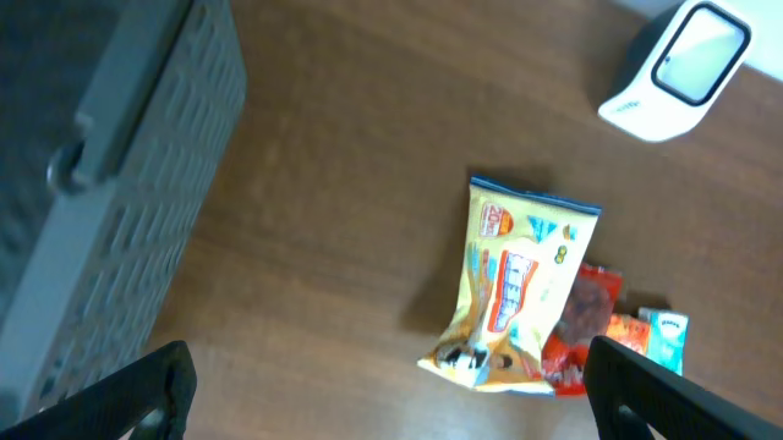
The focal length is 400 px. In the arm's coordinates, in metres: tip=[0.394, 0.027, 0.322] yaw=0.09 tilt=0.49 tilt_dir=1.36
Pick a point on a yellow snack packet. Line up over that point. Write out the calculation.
Yellow snack packet: at (531, 227)
Where the gripper would land: (343, 254)
Error right in the picture ≈ 0.194 m
Error up in the picture ≈ 0.031 m
Picture right, in the arm's axes = (cos(yaw), sin(yaw)) = (cos(0.09), sin(0.09)) = (0.996, 0.090)
Picture up, in the arm's axes = (-sin(yaw), cos(yaw)) = (-0.090, 0.996)
Move = error right × picture right + error up × picture up = 0.194 × (0.996, 0.090) + 0.031 × (-0.090, 0.996) = (0.190, 0.048) m
New position = tip + move = (0.394, 0.027) + (0.190, 0.048) = (0.584, 0.075) m
Length of the move = √(0.190² + 0.048²) = 0.196 m
Lined up already (within 0.02 m)? 0.196 ≥ 0.02, so no
